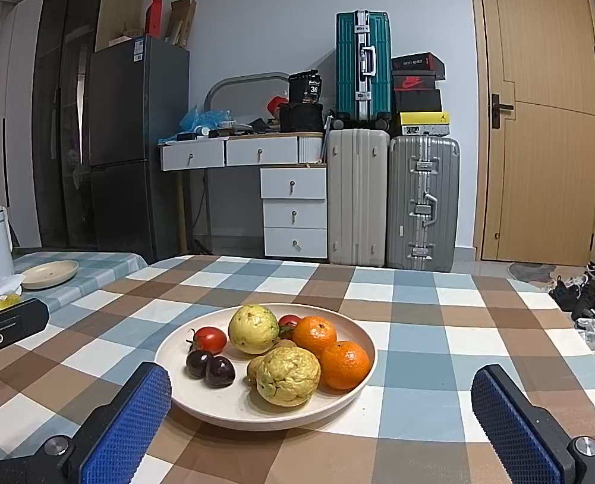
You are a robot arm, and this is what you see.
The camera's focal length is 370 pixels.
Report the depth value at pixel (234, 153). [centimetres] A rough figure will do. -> 250 centimetres
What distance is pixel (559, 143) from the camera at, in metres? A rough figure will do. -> 2.65 metres
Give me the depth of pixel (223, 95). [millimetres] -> 3131 millimetres
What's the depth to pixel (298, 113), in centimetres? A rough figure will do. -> 238 centimetres
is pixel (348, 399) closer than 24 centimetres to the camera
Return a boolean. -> false
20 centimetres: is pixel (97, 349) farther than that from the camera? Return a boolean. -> true
